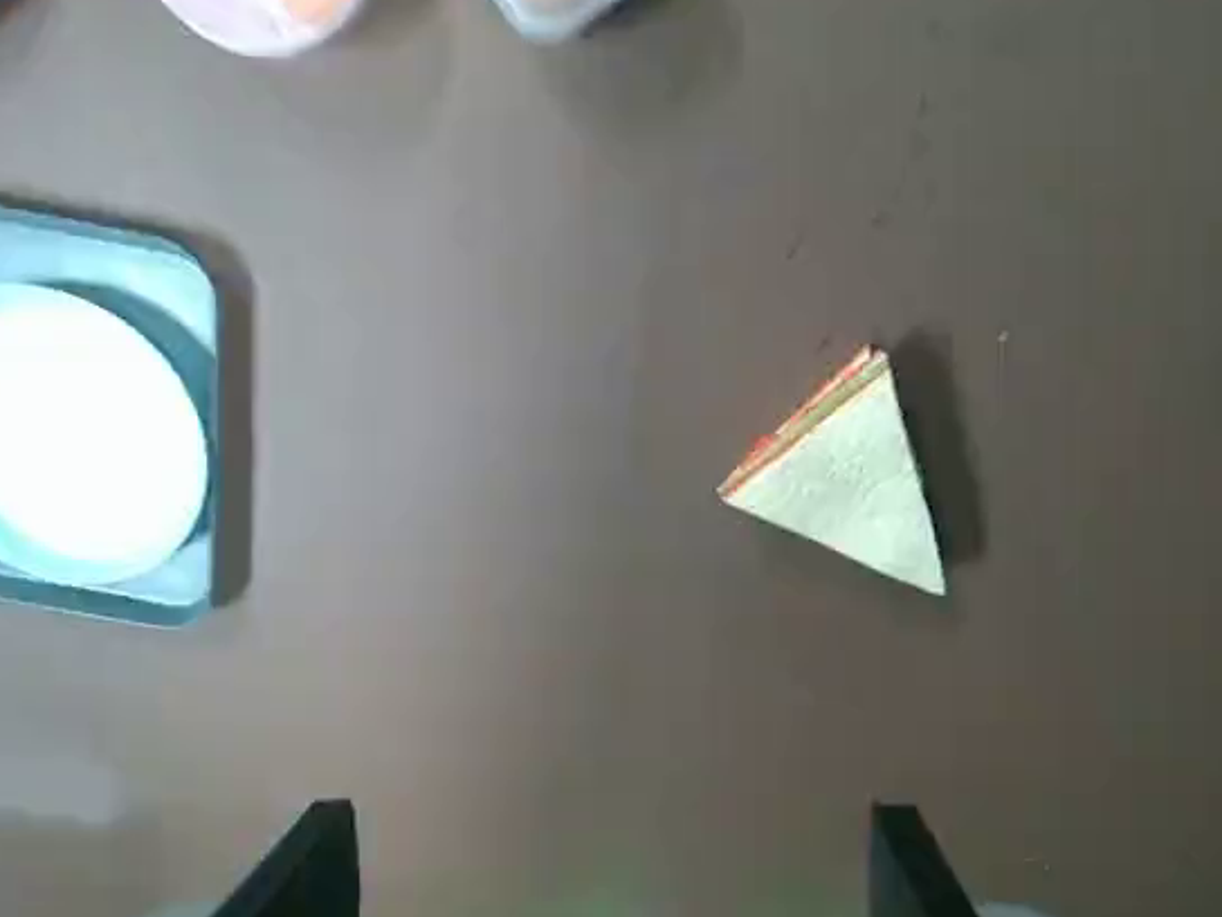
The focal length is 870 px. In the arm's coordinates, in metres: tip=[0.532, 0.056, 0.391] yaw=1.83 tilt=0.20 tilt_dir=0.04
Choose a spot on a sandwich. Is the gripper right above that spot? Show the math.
Sandwich: pixel (845, 470)
Going straight down, the gripper lands at: (683, 402)
Error right in the picture ~ 0.092 m
Error up in the picture ~ -0.031 m
Picture right, in the arm's axes = (cos(yaw), sin(yaw)) = (cos(1.83), sin(1.83)) = (-0.256, 0.967)
Picture up, in the arm's axes = (-sin(yaw), cos(yaw)) = (-0.967, -0.256)
Move = error right * picture right + error up * picture up = 0.092 * (-0.256, 0.967) + (-0.031) * (-0.967, -0.256) = (0.006, 0.097) m
New position = tip + move = (0.532, 0.056) + (0.006, 0.097) = (0.538, 0.153) m
Length of the move = sqrt(0.006**2 + 0.097**2) = 0.097 m
Lined up (within 0.02 m)? 0.097 >= 0.02, so no
